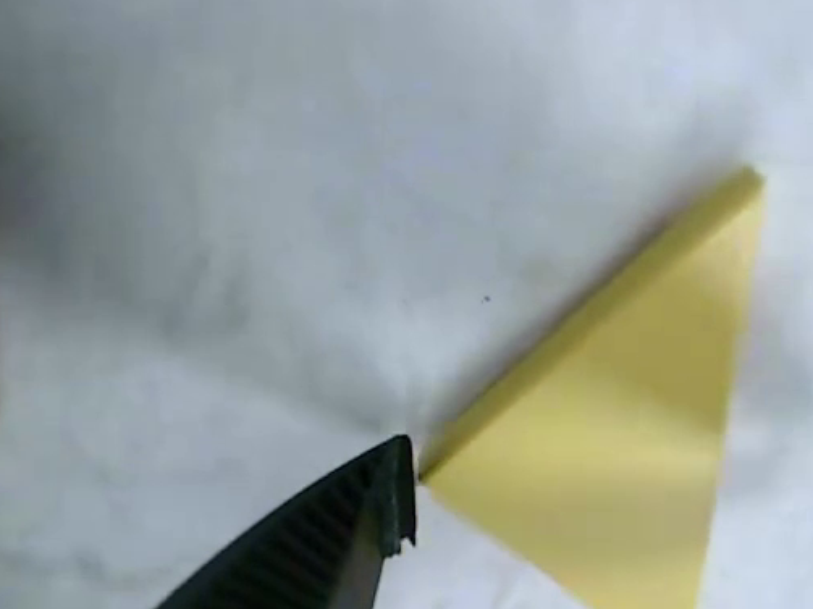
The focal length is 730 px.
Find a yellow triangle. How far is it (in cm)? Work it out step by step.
Location: (613, 456)
Edges: (495, 380), (727, 421)
Apparent size = sqrt((727 - 495)**2 + (421 - 380)**2) = 236 px
Physical size ~ 3.8 cm
Distance from the camera = focal length * physical size / apparent size = 730 * 3.8 / 236 = 11.8 cm
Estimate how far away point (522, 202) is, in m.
0.101
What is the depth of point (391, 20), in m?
0.089
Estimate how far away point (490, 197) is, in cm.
10.1
